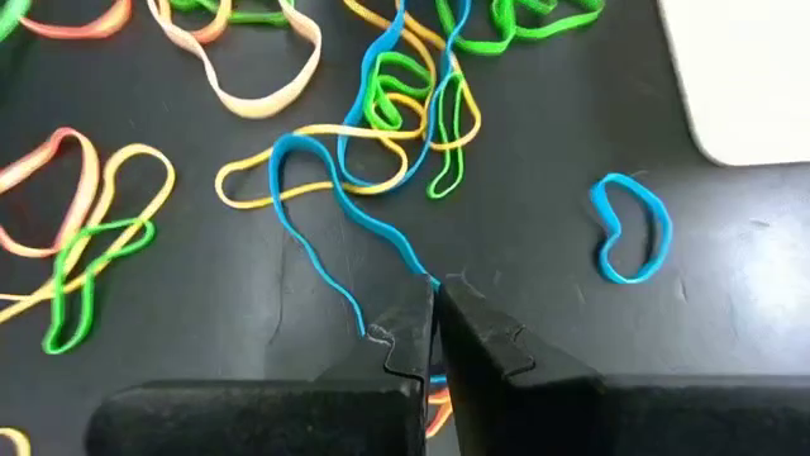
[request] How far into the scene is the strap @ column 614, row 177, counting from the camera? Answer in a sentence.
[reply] The distance between the camera and the strap @ column 614, row 177 comes out to 24.7 centimeters.
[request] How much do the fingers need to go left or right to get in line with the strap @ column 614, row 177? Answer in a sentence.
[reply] Relative to the jaws, the side-to-side position of the strap @ column 614, row 177 is 11.7 centimeters to the right.
